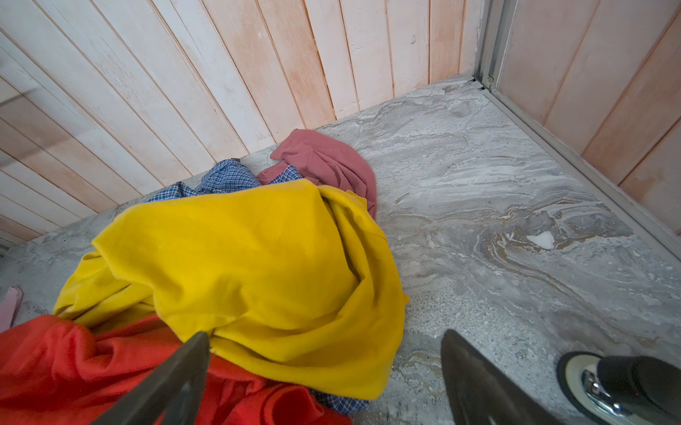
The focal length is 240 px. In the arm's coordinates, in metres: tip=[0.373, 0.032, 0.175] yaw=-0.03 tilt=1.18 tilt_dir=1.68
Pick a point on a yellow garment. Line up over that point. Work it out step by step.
Yellow garment: pixel (236, 265)
Where the gripper would land: (366, 374)
Offset right in the picture ≈ -0.063 m
Offset up in the picture ≈ 0.050 m
Picture right, in the arm's axes = (cos(yaw), sin(yaw)) = (cos(-0.03), sin(-0.03)) = (1.000, -0.030)
Picture up, in the arm's axes = (-sin(yaw), cos(yaw)) = (0.030, 1.000)
Move = offset right × picture right + offset up × picture up = -0.063 × (1.000, -0.030) + 0.050 × (0.030, 1.000) = (-0.061, 0.052) m
New position = tip + move = (0.373, 0.032) + (-0.061, 0.052) = (0.312, 0.084) m
Distance to move = √((-0.061)² + 0.052²) = 0.080 m
Lined up already (within 0.02 m)? 0.080 ≥ 0.02, so no
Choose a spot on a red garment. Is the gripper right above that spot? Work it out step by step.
Red garment: pixel (73, 367)
Where the gripper would land: (366, 374)
Offset right in the picture ≈ -0.186 m
Offset up in the picture ≈ 0.004 m
Picture right, in the arm's axes = (cos(yaw), sin(yaw)) = (cos(-0.03), sin(-0.03)) = (1.000, -0.030)
Picture up, in the arm's axes = (-sin(yaw), cos(yaw)) = (0.030, 1.000)
Move = offset right × picture right + offset up × picture up = -0.186 × (1.000, -0.030) + 0.004 × (0.030, 1.000) = (-0.186, 0.010) m
New position = tip + move = (0.373, 0.032) + (-0.186, 0.010) = (0.187, 0.042) m
Distance to move = √((-0.186)² + 0.010²) = 0.186 m
Lined up (within 0.02 m)? 0.186 ≥ 0.02, so no
